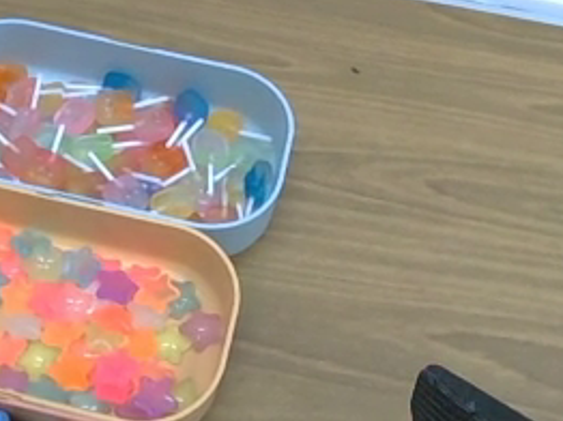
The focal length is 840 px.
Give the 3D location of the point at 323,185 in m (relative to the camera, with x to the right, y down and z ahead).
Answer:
(0.023, -0.013, 0.481)

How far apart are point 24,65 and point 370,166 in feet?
0.667

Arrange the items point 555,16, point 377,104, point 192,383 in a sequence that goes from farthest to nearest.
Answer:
point 555,16 → point 377,104 → point 192,383

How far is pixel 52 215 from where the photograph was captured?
1.350 ft

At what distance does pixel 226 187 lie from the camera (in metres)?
0.447

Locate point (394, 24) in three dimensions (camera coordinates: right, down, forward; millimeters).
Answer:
(70, -117, 552)

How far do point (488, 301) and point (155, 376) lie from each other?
184mm

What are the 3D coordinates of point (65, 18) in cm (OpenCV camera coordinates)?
(-13.3, -11.8, 51.8)

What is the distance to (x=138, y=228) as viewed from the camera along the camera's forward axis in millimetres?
410

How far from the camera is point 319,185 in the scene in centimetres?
48.0

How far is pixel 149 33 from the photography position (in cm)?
52.1

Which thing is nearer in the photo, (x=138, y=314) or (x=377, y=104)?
(x=138, y=314)

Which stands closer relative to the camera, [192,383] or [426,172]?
[192,383]

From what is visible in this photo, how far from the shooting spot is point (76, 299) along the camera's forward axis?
1.335 ft

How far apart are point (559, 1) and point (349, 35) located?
150 mm

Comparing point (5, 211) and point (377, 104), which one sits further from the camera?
point (377, 104)

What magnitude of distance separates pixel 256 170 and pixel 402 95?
0.121 m

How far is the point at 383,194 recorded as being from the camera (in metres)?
0.484

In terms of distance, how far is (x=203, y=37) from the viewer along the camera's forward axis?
1.723 feet

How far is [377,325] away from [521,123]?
6.61 inches

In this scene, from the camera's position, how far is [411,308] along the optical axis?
17.68 inches

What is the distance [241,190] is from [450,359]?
0.139 m

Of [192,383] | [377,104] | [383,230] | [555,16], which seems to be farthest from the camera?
[555,16]
